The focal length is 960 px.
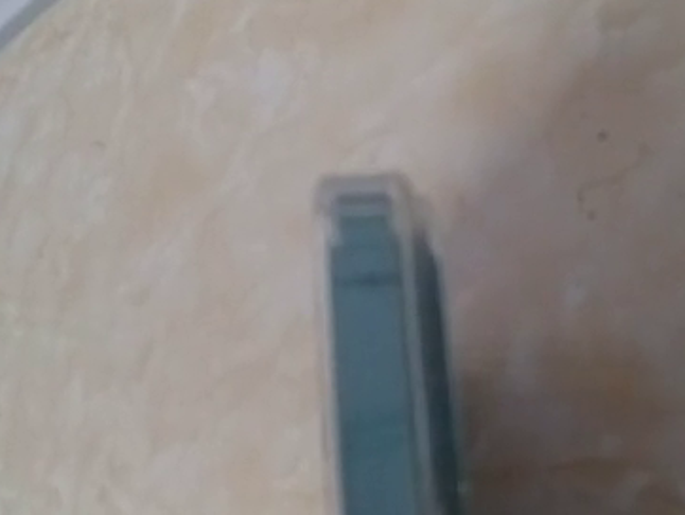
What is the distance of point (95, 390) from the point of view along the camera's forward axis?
23.9 cm

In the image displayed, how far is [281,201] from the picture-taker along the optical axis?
0.661ft

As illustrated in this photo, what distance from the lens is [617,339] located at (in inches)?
5.37

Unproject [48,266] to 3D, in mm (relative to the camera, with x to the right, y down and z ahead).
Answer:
(-86, 2, 276)

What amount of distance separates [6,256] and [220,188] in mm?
114

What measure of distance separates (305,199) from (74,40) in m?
0.145

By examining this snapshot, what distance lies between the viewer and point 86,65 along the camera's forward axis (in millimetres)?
291

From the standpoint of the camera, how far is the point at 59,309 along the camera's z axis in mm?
264

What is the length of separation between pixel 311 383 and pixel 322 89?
0.062 meters

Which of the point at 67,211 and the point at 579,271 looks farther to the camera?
the point at 67,211

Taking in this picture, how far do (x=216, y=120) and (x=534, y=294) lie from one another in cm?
10.6

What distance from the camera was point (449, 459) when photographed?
0.152m

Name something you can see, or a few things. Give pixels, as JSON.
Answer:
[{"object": "clear plastic phone case", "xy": [364, 203]}]

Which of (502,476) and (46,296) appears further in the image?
(46,296)

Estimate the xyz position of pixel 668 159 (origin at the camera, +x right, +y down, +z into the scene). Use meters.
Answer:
(0.048, -0.015, 0.137)

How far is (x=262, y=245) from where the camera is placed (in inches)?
7.98

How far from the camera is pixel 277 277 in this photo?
197mm
